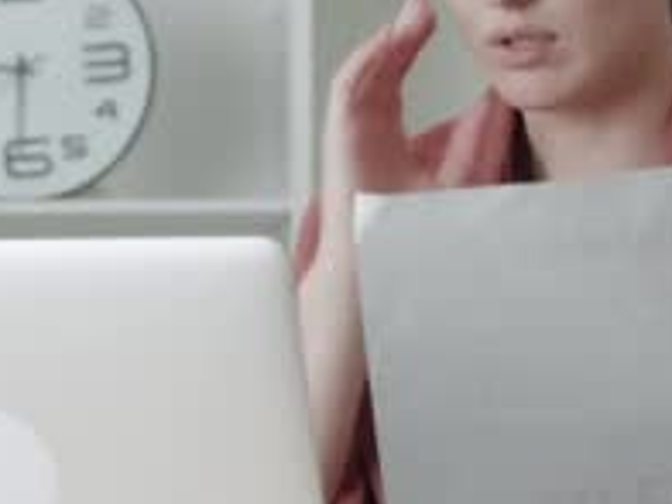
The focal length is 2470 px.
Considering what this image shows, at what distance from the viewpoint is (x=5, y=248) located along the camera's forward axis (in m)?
1.20

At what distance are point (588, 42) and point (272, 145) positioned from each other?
1.08 metres

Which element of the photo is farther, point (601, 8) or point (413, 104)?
point (413, 104)

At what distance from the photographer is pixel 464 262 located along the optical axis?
134 centimetres

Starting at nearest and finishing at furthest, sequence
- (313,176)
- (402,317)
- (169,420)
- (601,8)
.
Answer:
(169,420) → (402,317) → (601,8) → (313,176)

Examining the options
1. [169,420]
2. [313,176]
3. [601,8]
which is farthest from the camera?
[313,176]

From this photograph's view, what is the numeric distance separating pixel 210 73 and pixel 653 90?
105cm

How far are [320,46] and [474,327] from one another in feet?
4.93

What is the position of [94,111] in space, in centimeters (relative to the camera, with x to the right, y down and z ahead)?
(-26, -15, 266)

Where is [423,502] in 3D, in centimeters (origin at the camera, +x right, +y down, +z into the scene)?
(5, 14, 140)

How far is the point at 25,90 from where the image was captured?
2.66 metres

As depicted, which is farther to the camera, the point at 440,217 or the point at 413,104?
the point at 413,104

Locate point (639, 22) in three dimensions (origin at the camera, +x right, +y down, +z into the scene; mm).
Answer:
(227, -172, 1847)

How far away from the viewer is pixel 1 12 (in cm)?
268

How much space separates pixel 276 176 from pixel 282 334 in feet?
5.68

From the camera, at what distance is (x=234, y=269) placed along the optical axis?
3.73ft

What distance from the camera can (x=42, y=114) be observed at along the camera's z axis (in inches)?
104

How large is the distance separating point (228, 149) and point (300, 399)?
5.69 feet

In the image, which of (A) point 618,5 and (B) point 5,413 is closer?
(B) point 5,413

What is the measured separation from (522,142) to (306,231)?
188 millimetres

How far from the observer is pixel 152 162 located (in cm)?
285

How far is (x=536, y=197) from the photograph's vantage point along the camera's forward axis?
1.32 meters

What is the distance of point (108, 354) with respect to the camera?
3.82 feet
